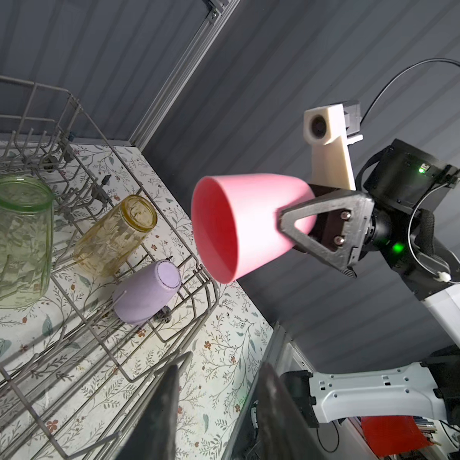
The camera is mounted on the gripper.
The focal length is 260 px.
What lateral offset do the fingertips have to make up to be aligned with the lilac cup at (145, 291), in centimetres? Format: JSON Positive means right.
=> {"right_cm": -11.1}
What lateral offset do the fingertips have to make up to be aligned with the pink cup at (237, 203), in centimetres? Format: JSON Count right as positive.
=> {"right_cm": 1.4}
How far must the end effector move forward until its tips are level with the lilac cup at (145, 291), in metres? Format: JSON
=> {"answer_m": 0.249}
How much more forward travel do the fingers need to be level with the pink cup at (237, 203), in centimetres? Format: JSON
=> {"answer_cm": 11.7}
